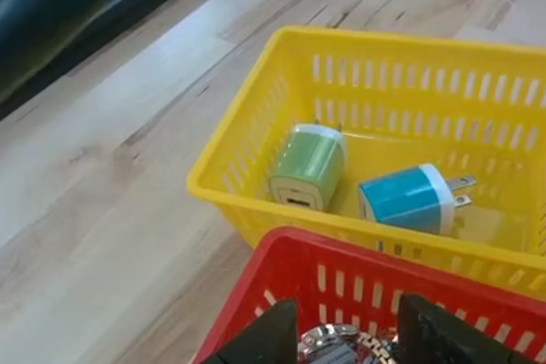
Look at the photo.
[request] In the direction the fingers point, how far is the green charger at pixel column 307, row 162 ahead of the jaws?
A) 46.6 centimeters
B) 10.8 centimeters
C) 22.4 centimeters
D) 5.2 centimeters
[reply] B)
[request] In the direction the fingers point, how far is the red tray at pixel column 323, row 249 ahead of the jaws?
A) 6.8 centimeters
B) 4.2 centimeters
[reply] B)
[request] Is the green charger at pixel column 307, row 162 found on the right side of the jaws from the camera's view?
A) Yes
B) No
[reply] B)
